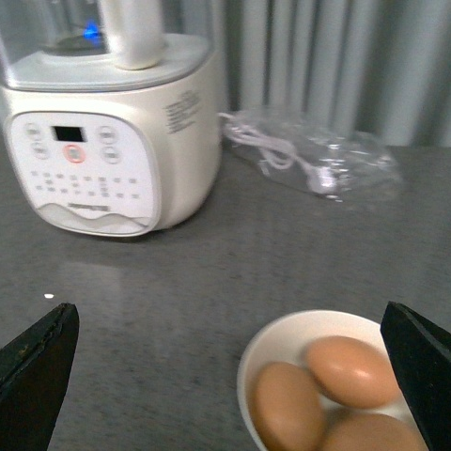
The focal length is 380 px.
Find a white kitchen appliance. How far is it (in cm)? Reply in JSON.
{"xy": [111, 129], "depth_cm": 31.6}
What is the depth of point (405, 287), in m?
0.334
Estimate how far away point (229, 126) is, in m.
0.567
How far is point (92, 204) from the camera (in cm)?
37.1
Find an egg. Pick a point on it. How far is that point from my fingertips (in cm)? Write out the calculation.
Where the fingertips would meet: at (222, 314), depth: about 10.0 cm
Egg: at (287, 412), depth: about 21.1 cm
Forward = object depth - fingertip depth = 21.1 - 10.0 = 11.1 cm
Right of the fingertips: about 4.6 cm
Down from the fingertips: about 8.1 cm
Straight-line distance = sqrt(forward^2 + right^2 + down^2) = sqrt(11.1^2 + 4.6^2 + 8.1^2) = 14.5 cm
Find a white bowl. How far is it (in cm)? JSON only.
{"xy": [282, 340], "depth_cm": 25.2}
